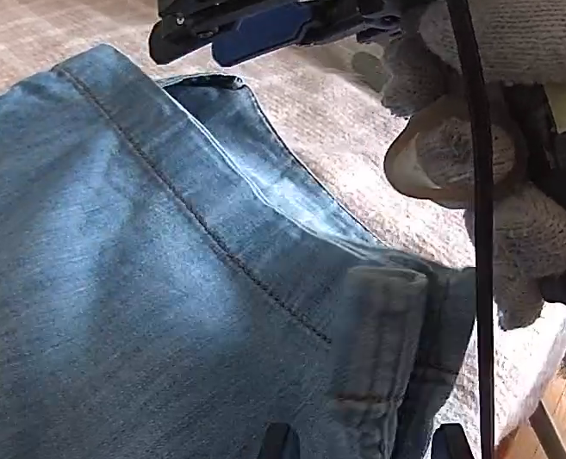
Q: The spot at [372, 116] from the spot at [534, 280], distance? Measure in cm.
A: 28.9 cm
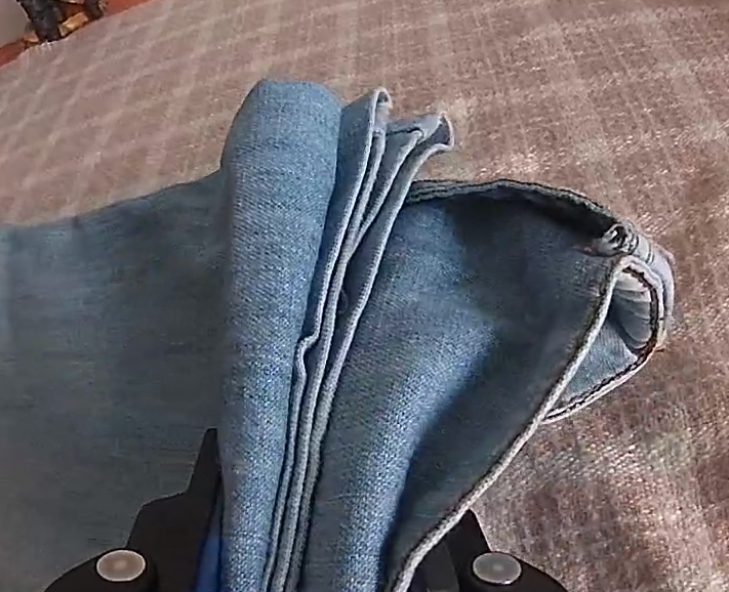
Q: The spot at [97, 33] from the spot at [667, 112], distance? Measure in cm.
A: 41.9 cm
